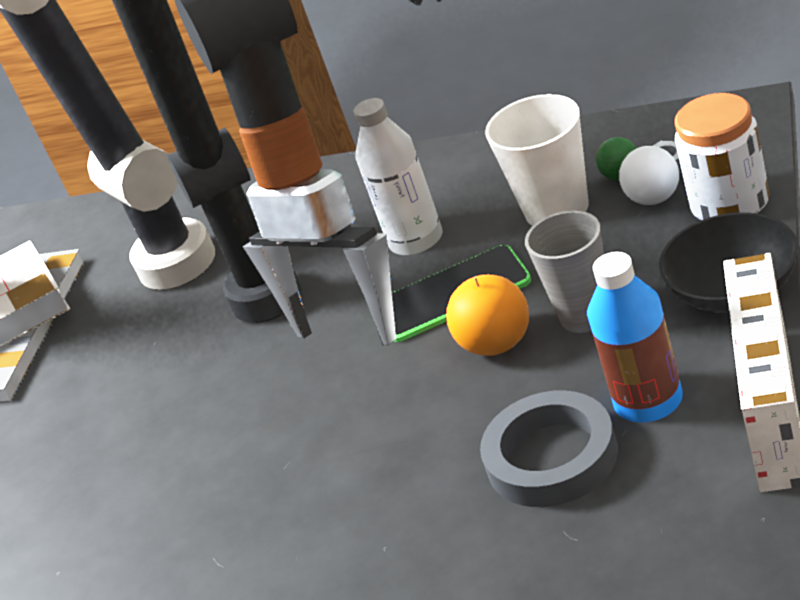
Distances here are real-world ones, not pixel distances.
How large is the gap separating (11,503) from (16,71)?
124.0 centimetres

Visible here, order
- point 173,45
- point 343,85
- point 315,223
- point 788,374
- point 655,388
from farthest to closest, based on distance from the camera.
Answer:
point 343,85
point 173,45
point 655,388
point 788,374
point 315,223

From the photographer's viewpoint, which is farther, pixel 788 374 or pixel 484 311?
pixel 484 311

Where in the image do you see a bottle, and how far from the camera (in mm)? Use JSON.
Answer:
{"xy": [395, 181], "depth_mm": 1507}

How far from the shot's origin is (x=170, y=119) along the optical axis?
139.9 cm

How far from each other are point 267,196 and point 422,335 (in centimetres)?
44.7

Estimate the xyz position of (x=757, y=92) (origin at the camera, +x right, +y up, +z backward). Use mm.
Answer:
(368, 213, -1603)

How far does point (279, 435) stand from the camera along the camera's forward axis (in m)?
1.403

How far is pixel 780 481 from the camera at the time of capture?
1.175 metres

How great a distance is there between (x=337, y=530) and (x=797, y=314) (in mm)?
430

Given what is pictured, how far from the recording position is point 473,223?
1.570 metres

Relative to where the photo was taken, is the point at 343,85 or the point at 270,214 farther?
the point at 343,85

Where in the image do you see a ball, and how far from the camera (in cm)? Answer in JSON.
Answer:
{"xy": [613, 156], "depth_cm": 152.5}

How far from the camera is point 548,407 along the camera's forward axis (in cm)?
129.5

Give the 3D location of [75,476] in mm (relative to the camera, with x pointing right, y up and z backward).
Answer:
(-300, -163, -1443)

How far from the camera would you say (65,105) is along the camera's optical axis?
1.516 meters

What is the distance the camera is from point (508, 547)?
1216 mm

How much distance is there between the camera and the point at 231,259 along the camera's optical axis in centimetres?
151.5

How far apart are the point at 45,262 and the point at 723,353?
0.783 metres
